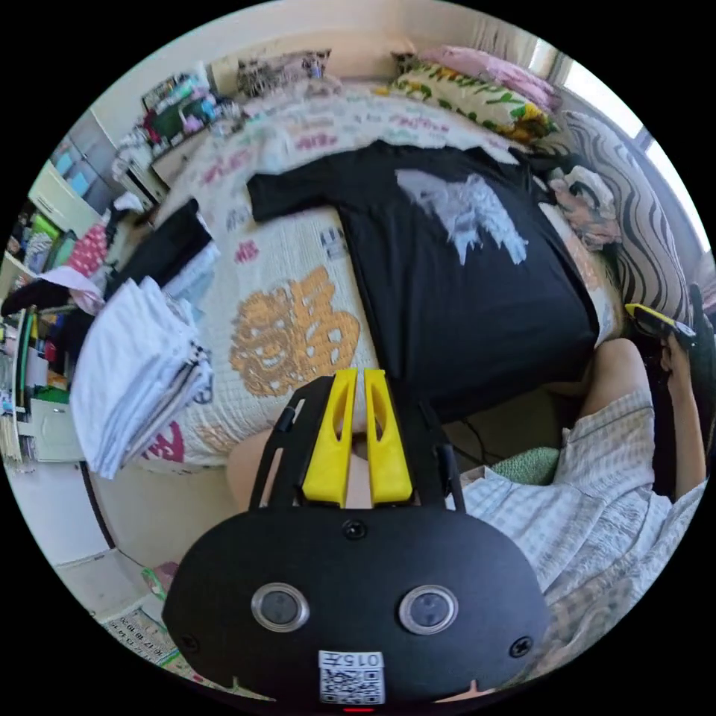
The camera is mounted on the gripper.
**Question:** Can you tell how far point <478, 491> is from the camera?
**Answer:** 21.0 cm

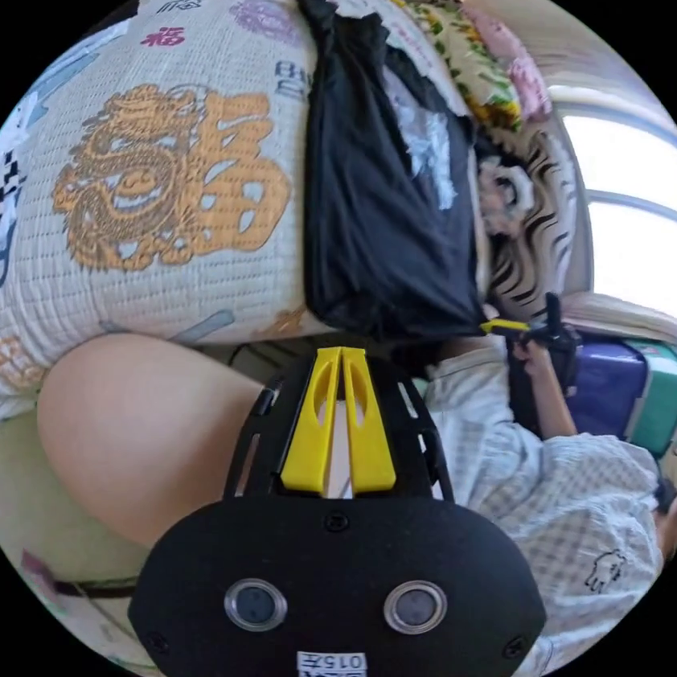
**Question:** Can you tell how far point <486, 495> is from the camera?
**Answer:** 20.0 cm

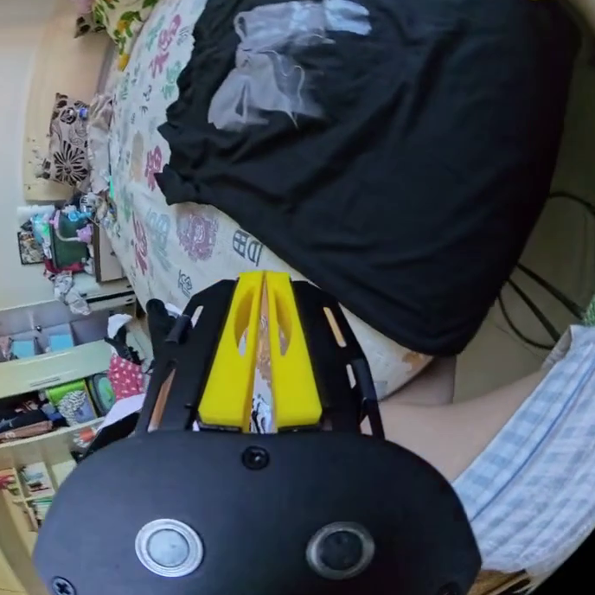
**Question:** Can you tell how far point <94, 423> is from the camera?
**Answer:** 129.6 cm

